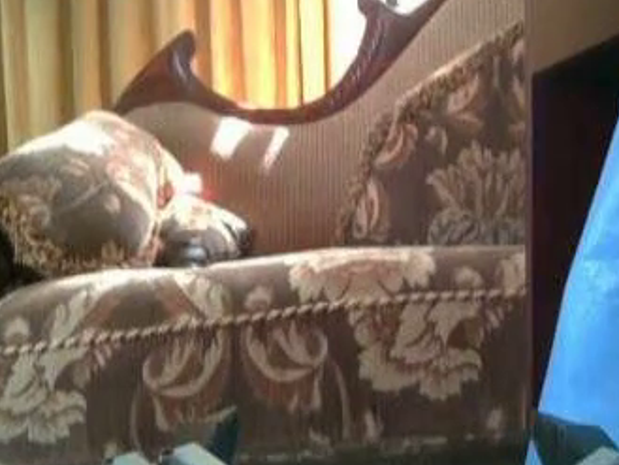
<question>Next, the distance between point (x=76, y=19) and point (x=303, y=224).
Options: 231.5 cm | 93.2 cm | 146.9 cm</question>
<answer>146.9 cm</answer>
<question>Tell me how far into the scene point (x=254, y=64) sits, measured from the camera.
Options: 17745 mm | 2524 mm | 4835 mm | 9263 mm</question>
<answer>2524 mm</answer>
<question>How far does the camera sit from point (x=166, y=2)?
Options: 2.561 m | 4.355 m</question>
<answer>2.561 m</answer>
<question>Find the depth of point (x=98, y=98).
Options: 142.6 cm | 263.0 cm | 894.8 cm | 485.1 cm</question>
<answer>263.0 cm</answer>
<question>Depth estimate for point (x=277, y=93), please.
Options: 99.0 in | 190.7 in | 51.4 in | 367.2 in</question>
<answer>99.0 in</answer>
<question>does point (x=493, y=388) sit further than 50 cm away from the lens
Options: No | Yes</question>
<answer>Yes</answer>
